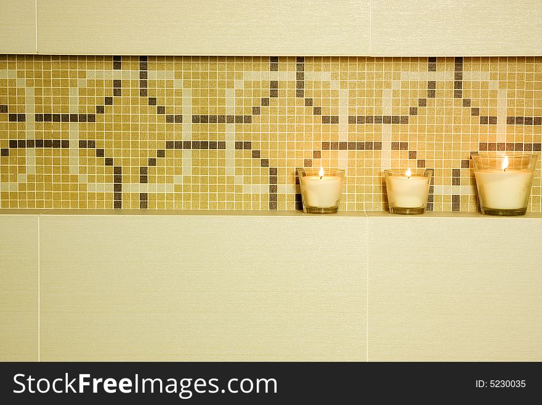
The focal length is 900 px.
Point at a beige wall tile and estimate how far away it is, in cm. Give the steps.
Position in the image: (203, 287)
Opposite edges: (43, 287), (363, 290)
Apparent size = sqrt((363 - 43)^2 + (290 - 287)^2) = 320 px
Real size: about 46.1 cm
Depth = focal length * real size / apparent size = 900 * 46.1 / 320 = 129.7 cm
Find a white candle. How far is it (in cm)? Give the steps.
Position in the image: (504, 188)
Opposite edges: (478, 187), (530, 188)
Apparent size = sqrt((530 - 478)^2 + (188 - 187)^2) = 52 px
Real size: about 7.6 cm
Depth = focal length * real size / apparent size = 900 * 7.6 / 52 = 131.5 cm
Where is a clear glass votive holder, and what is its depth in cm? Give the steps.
Position in the image: (504, 182)
Opposite edges: (502, 215), (505, 152)
Apparent size = sqrt((505 - 502)^2 + (215 - 152)^2) = 63 px
Real size: about 9.1 cm
Depth = focal length * real size / apparent size = 900 * 9.1 / 63 = 130.0 cm
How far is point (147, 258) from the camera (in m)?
1.291
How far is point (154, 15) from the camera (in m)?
1.302
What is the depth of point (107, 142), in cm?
138.7
